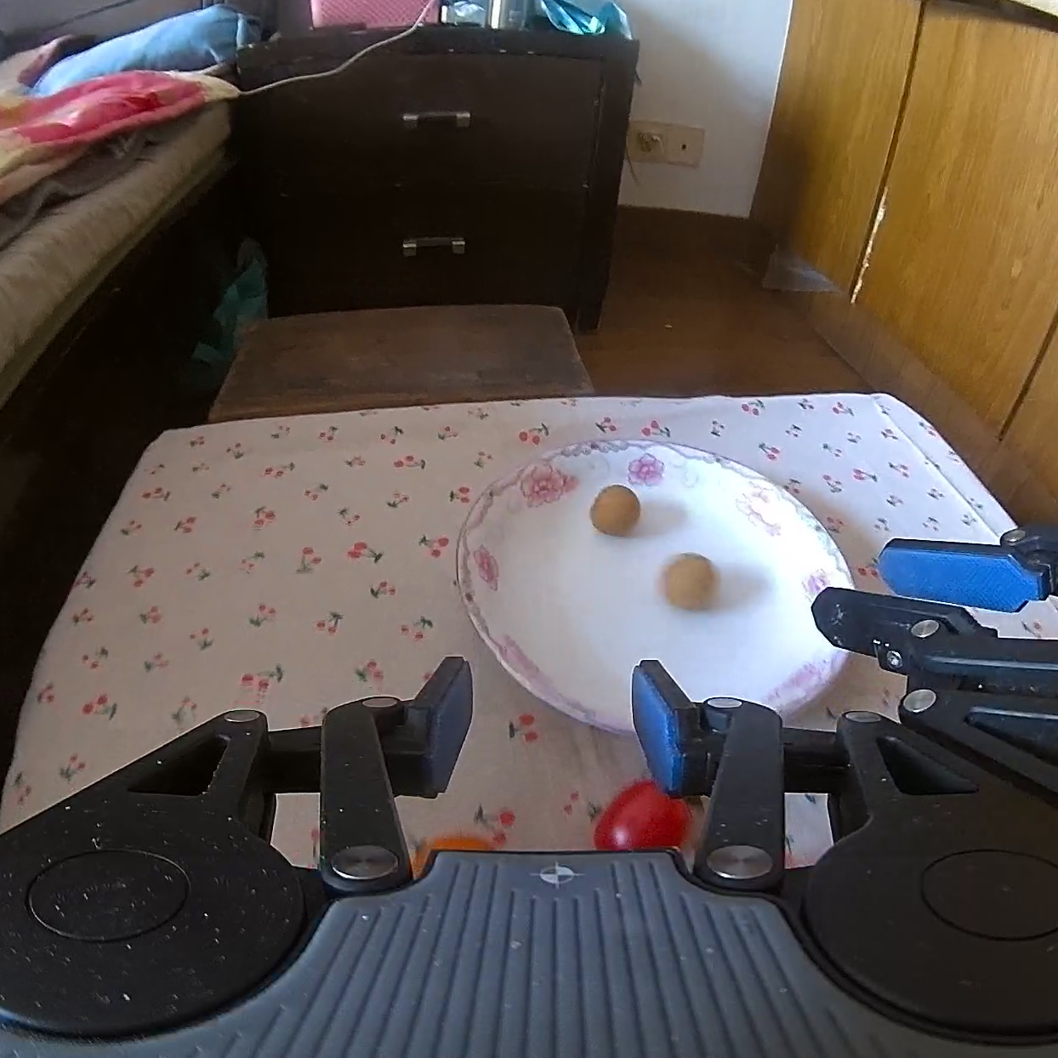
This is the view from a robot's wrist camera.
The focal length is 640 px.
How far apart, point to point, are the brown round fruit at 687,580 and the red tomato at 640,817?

12.2 cm

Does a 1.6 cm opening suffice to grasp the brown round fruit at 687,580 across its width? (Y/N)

N

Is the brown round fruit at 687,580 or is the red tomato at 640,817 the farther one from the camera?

the brown round fruit

